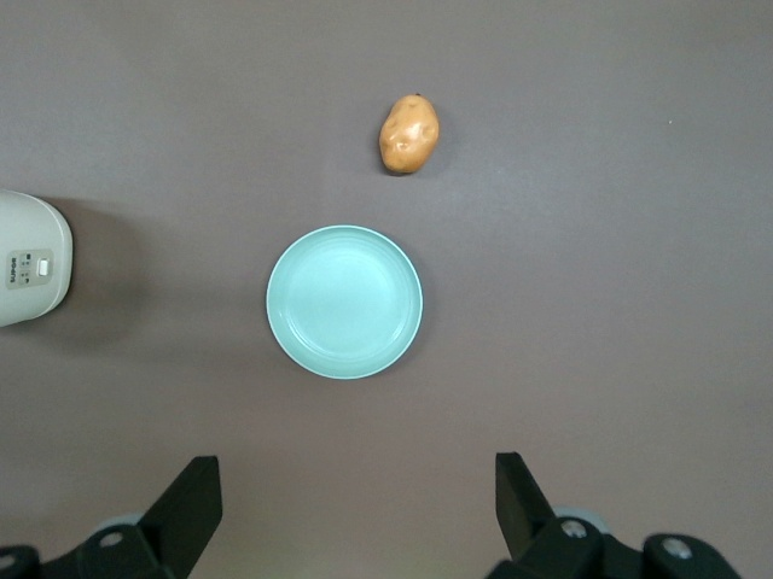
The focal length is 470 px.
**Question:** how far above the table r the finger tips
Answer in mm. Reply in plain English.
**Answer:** I'd estimate 462 millimeters.

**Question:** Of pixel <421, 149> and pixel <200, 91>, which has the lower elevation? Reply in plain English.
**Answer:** Pixel <200, 91> is lower.

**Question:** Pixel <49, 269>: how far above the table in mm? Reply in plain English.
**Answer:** It's 56 millimeters up.

